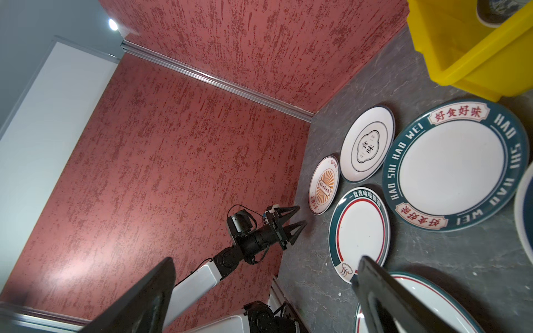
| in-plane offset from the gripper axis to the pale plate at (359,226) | 0.209 m to the right, then 0.205 m down |
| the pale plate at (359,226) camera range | 0.397 m |
